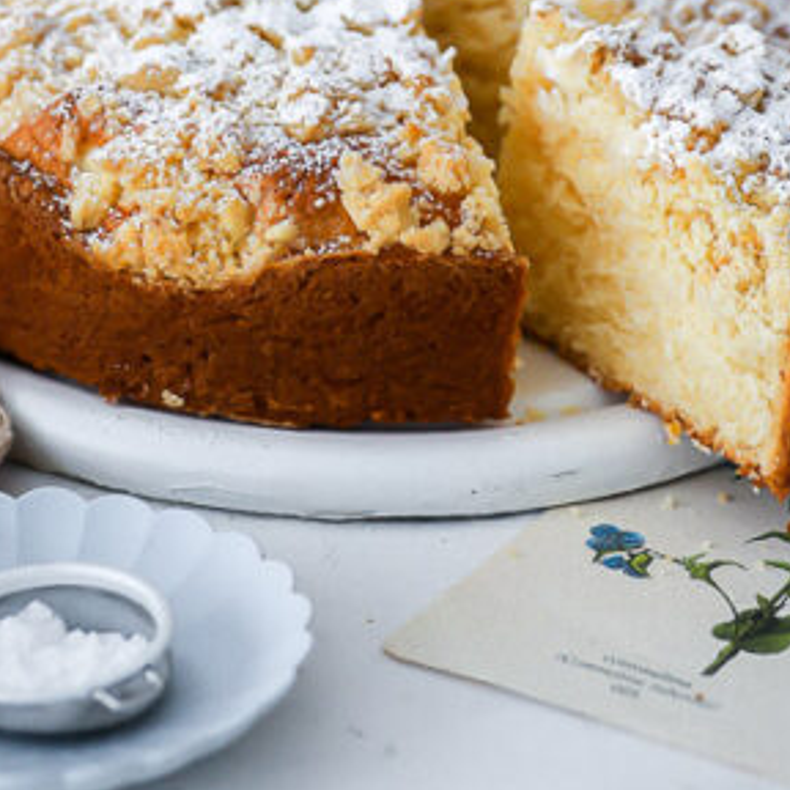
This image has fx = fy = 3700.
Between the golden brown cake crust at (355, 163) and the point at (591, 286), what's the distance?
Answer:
2.5 in
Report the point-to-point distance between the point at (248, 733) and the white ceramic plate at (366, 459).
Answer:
3.3 in
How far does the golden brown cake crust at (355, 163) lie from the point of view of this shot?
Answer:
30.9 in
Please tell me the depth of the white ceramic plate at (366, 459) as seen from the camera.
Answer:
30.7 in
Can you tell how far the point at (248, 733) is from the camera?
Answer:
28.1 in
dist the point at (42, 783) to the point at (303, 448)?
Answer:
4.9 in
